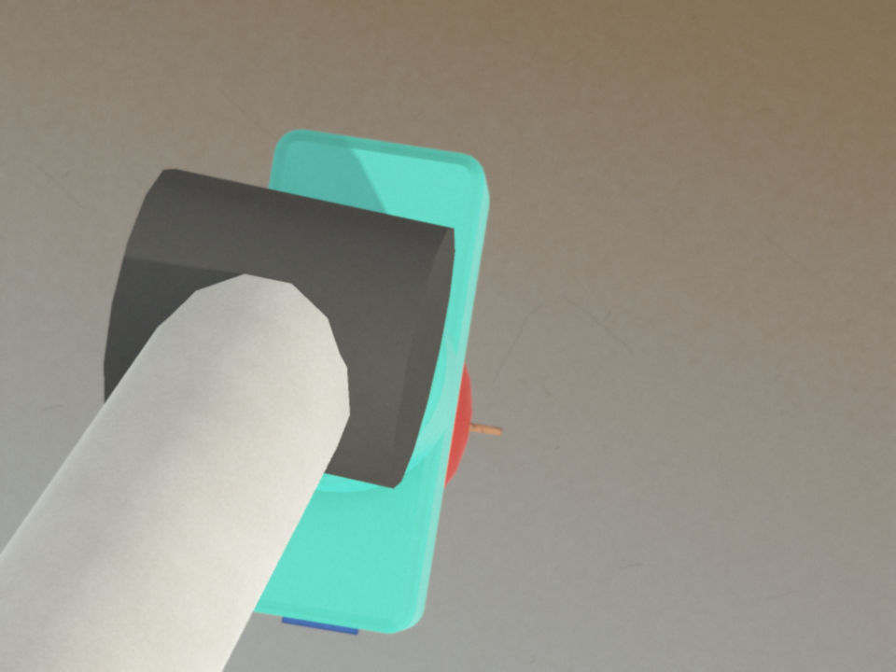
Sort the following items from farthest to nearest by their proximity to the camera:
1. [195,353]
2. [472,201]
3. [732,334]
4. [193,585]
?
[732,334] > [472,201] > [195,353] > [193,585]

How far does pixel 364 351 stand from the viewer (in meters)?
0.470

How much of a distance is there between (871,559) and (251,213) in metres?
0.685

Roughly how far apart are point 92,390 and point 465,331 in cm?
52.6

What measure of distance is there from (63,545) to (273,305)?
87mm

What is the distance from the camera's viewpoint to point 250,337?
1.488 feet

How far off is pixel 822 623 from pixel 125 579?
0.747m

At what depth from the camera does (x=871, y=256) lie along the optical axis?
1211 mm

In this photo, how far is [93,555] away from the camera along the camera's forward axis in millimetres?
390

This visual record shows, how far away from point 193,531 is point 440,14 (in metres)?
0.909

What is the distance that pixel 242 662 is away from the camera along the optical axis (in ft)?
3.526

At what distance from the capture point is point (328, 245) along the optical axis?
47.8cm

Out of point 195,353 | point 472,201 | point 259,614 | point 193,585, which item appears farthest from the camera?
point 259,614

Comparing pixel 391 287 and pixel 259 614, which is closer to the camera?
pixel 391 287

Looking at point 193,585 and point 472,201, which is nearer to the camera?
point 193,585

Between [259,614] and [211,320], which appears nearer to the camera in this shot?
[211,320]

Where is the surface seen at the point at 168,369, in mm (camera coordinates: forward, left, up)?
(443, 50, -6)

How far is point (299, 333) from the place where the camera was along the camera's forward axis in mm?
462

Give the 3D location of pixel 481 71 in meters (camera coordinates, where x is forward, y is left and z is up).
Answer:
(1.269, -0.017, 0.136)

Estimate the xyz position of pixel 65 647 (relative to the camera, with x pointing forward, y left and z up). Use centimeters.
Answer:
(36.9, 5.7, -4.7)

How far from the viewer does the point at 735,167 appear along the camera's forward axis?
123.9 centimetres

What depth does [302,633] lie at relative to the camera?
108.4cm

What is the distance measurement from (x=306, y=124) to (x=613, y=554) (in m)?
0.285
